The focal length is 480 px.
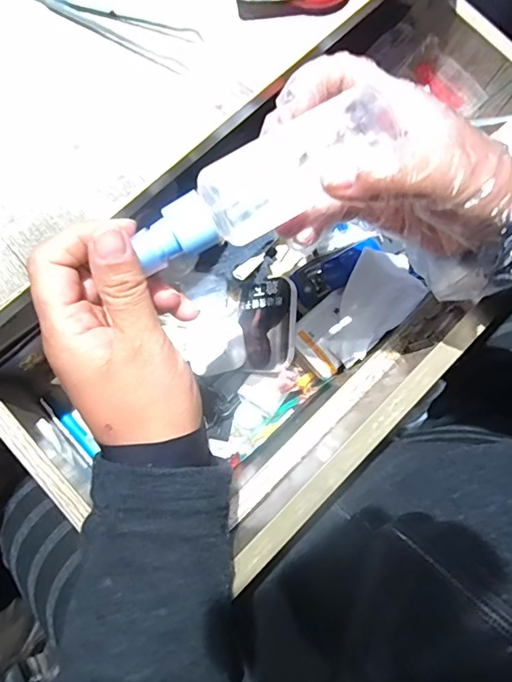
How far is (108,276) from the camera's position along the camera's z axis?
0.205 m

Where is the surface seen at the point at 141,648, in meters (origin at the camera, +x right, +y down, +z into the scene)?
(-0.049, 0.131, 0.212)

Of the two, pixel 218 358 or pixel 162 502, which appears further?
pixel 218 358

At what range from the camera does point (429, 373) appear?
32.1 cm

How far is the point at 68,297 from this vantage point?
21.4 cm

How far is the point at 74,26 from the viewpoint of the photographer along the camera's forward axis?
30.9 centimetres

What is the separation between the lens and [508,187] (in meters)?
0.225

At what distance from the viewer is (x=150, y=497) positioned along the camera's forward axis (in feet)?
0.686

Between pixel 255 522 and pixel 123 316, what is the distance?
0.639 ft

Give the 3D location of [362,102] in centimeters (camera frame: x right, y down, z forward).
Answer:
(5.3, -11.9, 23.3)

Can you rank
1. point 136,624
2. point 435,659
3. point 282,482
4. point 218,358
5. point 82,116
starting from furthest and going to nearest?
point 218,358
point 282,482
point 82,116
point 136,624
point 435,659

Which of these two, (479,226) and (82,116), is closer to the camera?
(479,226)

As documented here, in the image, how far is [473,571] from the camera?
0.196 m

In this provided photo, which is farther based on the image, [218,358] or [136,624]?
[218,358]

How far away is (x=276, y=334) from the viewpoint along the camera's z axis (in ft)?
1.323

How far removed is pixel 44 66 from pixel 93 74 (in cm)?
3.4

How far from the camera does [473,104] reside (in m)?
0.480

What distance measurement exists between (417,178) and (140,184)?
0.169m

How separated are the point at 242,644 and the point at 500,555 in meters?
0.261

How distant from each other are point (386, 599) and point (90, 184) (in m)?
0.273

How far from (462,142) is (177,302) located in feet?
0.511

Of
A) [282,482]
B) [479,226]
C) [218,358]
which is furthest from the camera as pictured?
[218,358]

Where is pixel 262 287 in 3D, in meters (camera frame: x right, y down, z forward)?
(0.006, -0.048, 0.423)
